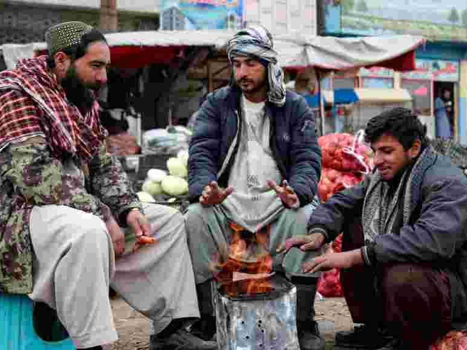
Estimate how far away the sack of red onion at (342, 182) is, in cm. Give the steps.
Edges: (320, 178), (362, 178)
True size ≈ 34.9 cm
Size in the image = 362 - 320 = 42 px
Focal length ≈ 610 px
Depth = focal length * true size / size in the image = 610 * 34.9 / 42 = 506.9 cm
